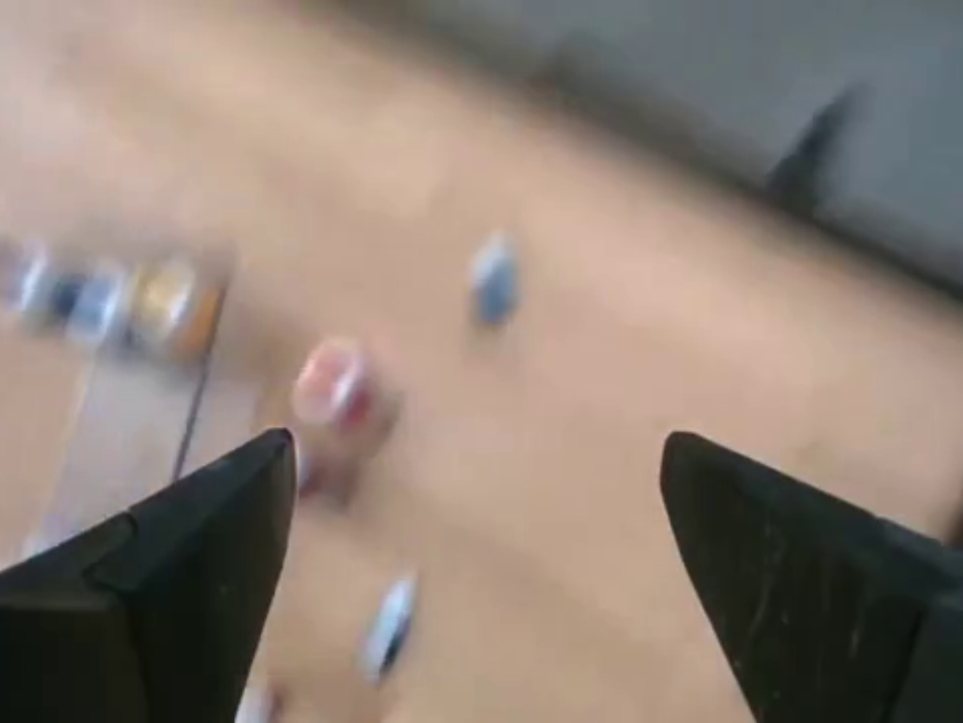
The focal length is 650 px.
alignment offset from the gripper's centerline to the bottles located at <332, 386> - left: 2.3 inches / down: 2.8 inches
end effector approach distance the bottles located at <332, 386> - 7.9 inches
